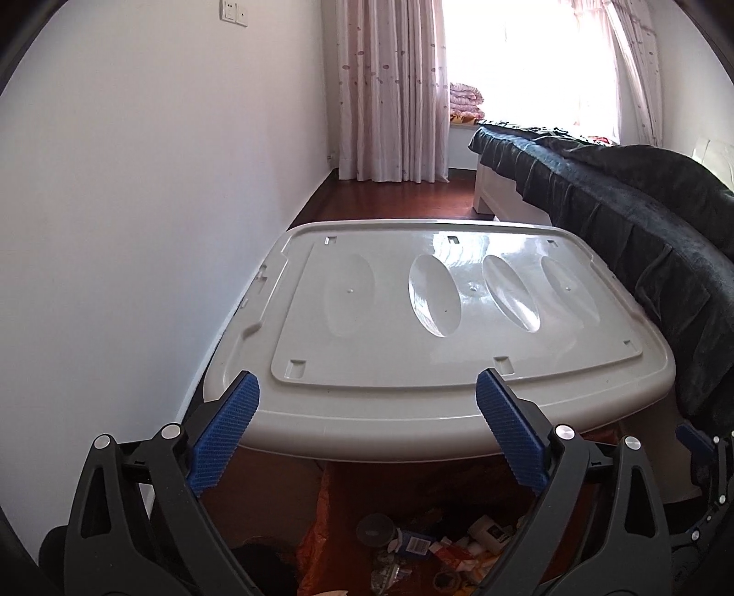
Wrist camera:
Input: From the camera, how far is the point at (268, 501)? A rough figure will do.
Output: I'd say 0.47 metres.
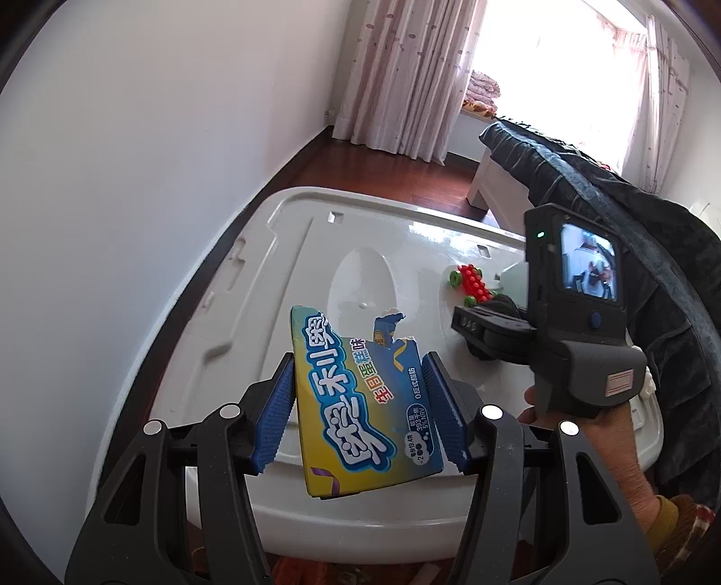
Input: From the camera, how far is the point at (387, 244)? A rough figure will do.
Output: I'd say 0.35 metres.
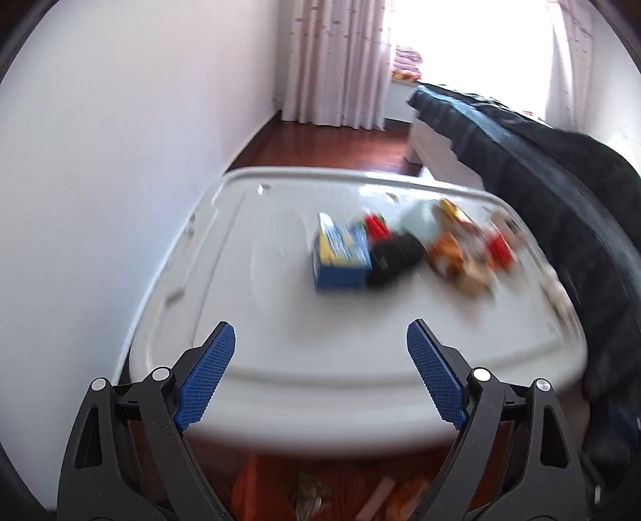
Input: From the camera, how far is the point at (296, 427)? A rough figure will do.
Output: I'd say 0.17 metres.
